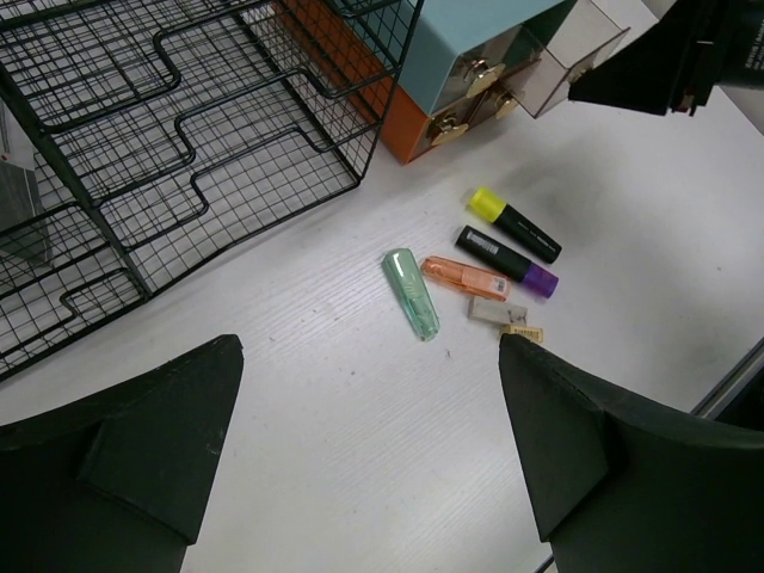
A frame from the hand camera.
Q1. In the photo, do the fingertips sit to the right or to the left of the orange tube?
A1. left

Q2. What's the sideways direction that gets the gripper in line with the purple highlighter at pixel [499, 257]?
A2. right

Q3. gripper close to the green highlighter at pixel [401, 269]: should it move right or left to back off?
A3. left

